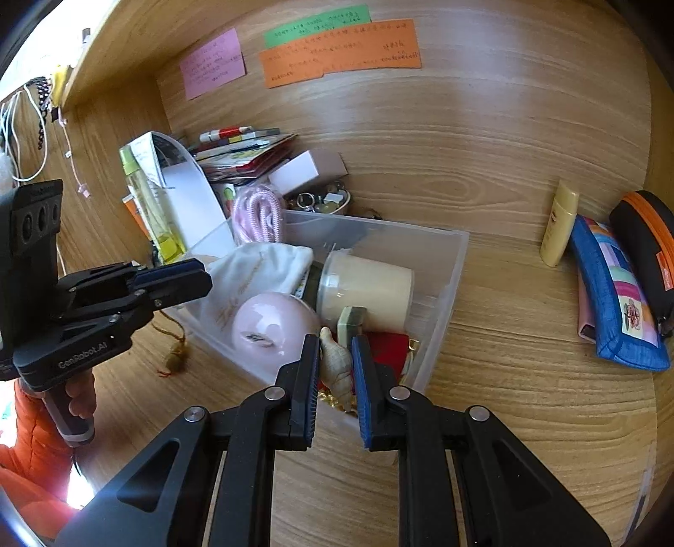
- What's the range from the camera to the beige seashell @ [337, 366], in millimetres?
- About 114 millimetres.
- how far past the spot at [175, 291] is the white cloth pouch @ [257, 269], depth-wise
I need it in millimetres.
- About 71 millimetres.
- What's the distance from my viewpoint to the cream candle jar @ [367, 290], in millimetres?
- About 183 millimetres.
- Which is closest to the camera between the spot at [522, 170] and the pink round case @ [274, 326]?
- The pink round case @ [274, 326].
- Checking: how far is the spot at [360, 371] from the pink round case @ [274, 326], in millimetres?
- About 80 millimetres.
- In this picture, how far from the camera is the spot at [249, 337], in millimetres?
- About 158 millimetres.
